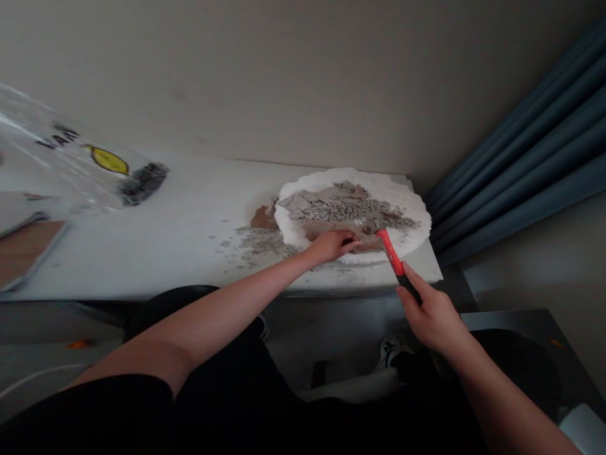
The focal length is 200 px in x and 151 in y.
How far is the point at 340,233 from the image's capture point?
1.342 feet

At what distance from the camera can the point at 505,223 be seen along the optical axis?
1.410 feet

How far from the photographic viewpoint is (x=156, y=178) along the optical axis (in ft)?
2.534

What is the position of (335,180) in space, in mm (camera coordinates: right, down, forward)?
(99, -194, 630)

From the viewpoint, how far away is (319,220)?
1.699ft

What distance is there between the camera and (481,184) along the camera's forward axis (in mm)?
495

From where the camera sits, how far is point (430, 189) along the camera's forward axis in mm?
794

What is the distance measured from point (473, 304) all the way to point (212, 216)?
43.33 inches

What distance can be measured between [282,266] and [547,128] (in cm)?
69.7

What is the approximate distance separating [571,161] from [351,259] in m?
0.548

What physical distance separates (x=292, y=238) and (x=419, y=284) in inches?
12.37

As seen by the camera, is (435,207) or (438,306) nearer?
(438,306)

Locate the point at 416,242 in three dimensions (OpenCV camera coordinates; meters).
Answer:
(0.289, 0.053, 0.462)

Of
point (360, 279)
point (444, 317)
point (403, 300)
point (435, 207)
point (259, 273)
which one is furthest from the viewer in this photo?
point (435, 207)

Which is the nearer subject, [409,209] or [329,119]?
[409,209]

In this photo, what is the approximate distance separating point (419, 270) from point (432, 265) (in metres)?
0.051

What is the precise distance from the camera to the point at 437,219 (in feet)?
2.408

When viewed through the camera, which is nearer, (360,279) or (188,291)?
(188,291)

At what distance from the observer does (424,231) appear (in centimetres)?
48.3

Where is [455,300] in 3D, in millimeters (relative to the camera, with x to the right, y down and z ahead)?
(683, 453, 739)

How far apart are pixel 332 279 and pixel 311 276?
5.4 centimetres

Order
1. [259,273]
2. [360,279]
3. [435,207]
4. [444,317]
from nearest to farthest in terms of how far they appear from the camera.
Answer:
[444,317] < [259,273] < [360,279] < [435,207]

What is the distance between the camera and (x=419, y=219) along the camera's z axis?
1.669ft
